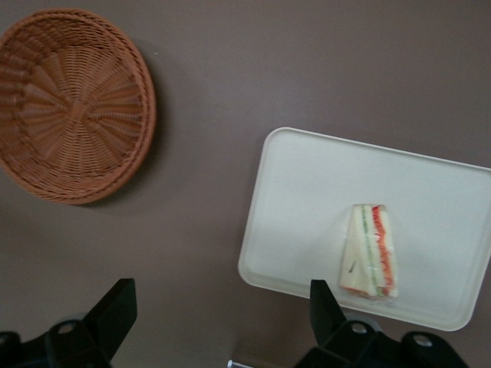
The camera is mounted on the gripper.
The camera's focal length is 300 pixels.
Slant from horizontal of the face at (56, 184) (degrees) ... 56°
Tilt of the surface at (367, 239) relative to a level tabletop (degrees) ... 45°
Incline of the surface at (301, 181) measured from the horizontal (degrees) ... 0°
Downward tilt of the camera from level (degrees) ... 83°
